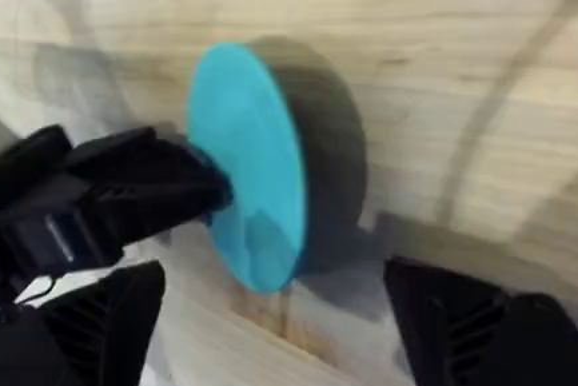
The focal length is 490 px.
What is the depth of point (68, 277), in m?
0.441
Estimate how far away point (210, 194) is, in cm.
23.9
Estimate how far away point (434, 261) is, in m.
0.195
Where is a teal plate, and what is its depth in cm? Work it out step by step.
Location: (243, 132)
Endpoints: (222, 44), (277, 289)
Span in the image = √((277 - 222)² + (289 - 44)²) = 251 px
Real span ≈ 10.9 cm
Depth = focal length × real span / span in the image = 490 × 10.9 / 251 = 21.3 cm
